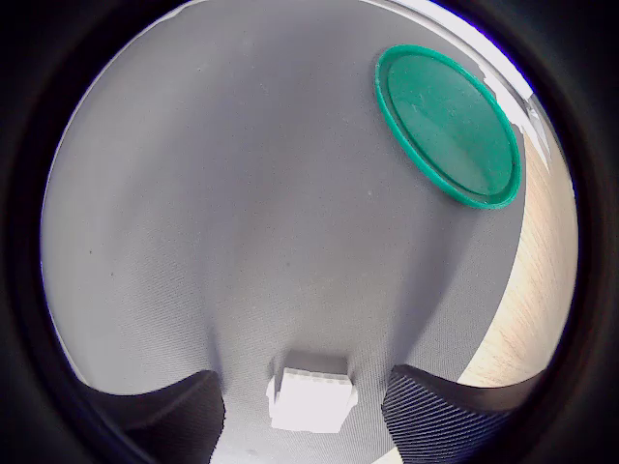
The surface at (140,305) and the surface at (371,359) sit about 9 cm from each other.
The distance from the surface at (114,204) to the white terminal at (311,394) is 10 cm.
The distance between the lens and the surface at (375,315) is 8 cm.
In this image, the depth of the surface at (397,52) is roughly 8 cm.
